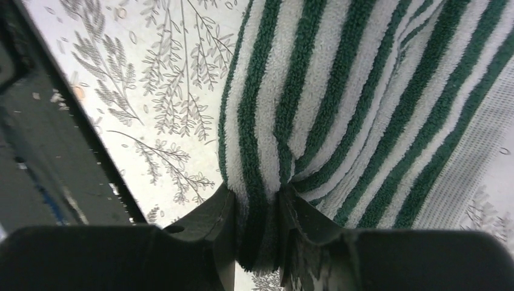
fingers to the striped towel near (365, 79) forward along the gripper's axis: 0.01 meters
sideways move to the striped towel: 0.05 meters to the right
